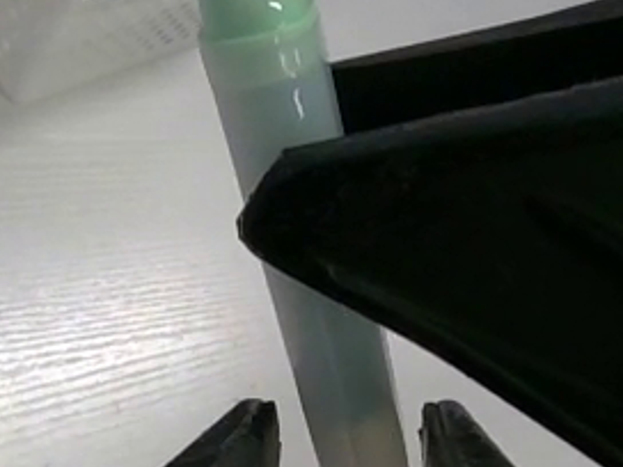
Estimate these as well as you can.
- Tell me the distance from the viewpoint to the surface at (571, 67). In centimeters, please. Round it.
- 13 centimeters
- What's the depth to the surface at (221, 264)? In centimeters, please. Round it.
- 43 centimeters
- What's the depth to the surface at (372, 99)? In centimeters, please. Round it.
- 13 centimeters
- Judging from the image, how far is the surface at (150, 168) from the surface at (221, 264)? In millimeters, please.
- 56 millimeters
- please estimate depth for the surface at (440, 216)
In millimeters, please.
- 104 millimeters
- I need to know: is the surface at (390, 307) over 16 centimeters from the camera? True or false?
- False
